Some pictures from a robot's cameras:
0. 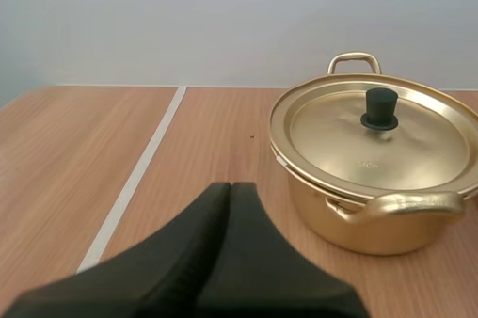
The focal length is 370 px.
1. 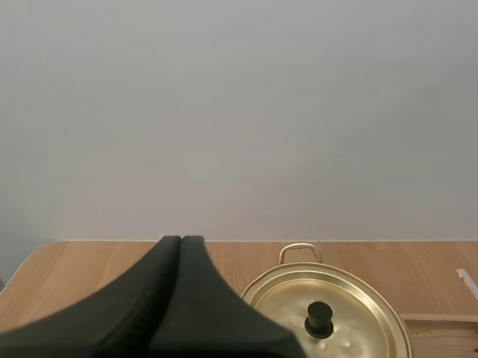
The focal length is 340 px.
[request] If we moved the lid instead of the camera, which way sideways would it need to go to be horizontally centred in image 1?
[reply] left
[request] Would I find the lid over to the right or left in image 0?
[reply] right
